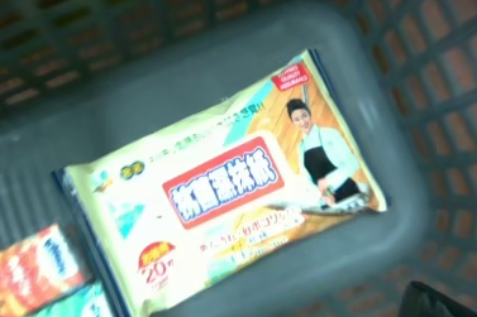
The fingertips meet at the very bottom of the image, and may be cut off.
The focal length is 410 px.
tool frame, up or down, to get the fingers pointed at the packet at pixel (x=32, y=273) You'd move down.
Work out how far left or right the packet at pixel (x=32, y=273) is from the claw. Close to 12.3 centimetres to the left.
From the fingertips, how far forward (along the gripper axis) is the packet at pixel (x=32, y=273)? Something like 17.1 centimetres.
